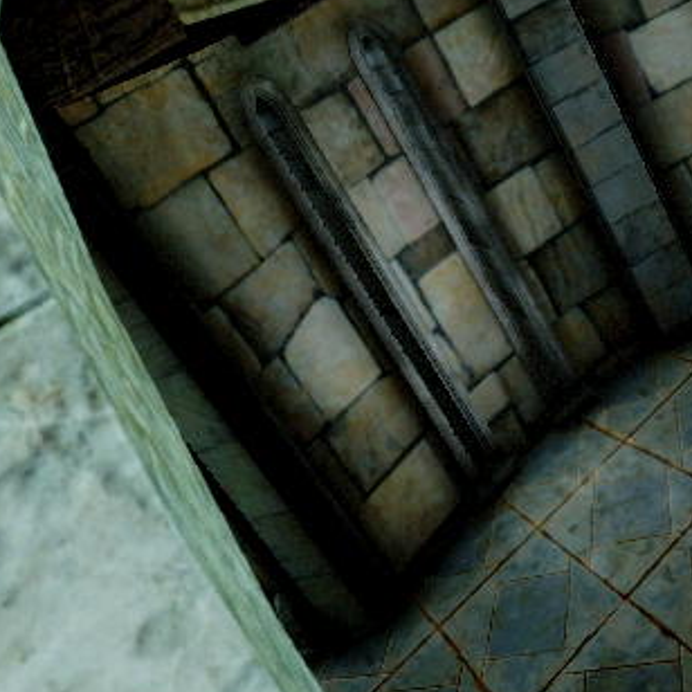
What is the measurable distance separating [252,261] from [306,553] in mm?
2014

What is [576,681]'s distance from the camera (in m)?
4.37

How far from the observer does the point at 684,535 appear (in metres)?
4.61

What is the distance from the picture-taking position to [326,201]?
5.10m

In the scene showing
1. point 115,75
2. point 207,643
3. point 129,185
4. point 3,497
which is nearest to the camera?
point 207,643

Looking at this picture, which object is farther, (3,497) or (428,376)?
(428,376)

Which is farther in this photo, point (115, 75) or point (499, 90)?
point (499, 90)

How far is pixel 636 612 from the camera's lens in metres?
4.44

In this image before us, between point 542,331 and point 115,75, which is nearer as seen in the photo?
point 115,75

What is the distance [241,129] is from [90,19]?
363cm

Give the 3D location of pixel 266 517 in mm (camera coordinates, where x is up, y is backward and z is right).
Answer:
(-1077, -5249, -479)

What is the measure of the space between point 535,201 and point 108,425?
5235 millimetres

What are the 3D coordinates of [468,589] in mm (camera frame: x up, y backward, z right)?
(-1640, -5385, 897)

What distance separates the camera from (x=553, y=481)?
5673 mm

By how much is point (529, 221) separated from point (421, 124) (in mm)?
1189

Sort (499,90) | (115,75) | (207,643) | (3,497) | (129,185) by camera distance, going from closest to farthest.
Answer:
1. (207,643)
2. (3,497)
3. (115,75)
4. (129,185)
5. (499,90)

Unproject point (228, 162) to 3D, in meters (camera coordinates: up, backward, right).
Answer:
(1.20, -4.67, -0.75)

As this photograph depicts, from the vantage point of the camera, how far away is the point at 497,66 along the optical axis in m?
5.06

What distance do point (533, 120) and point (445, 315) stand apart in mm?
1673

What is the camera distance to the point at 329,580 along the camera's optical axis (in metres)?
5.43

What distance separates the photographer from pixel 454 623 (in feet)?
17.2

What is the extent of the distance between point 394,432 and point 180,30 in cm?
453

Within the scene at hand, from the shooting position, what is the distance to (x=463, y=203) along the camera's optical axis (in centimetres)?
546
